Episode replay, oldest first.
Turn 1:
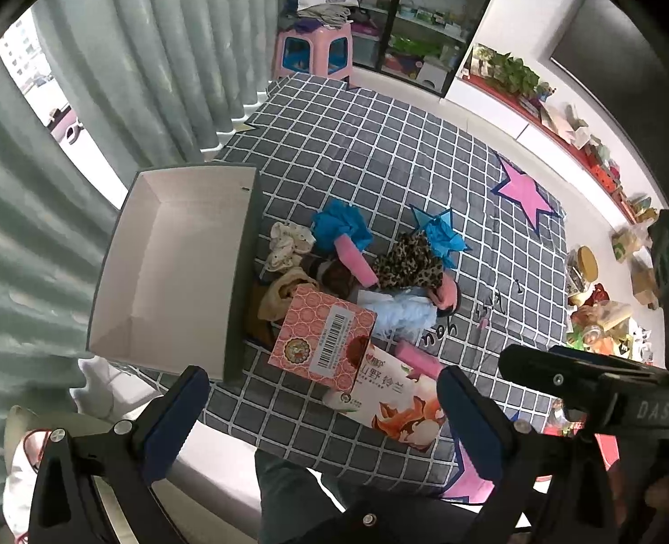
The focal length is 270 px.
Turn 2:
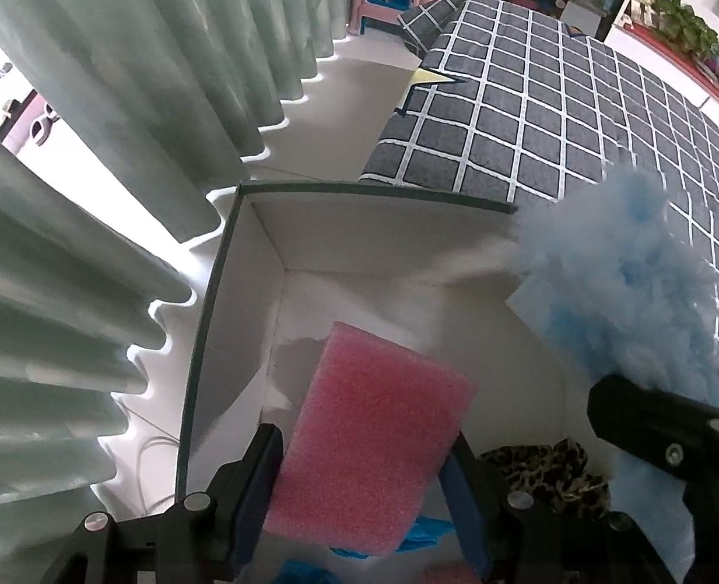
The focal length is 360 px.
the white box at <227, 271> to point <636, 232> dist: 14cm
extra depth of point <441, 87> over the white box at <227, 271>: 15cm
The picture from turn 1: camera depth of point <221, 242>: 42cm
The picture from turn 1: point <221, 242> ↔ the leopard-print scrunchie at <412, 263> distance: 31cm
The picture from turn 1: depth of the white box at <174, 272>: 40cm
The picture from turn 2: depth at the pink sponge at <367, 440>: 9cm
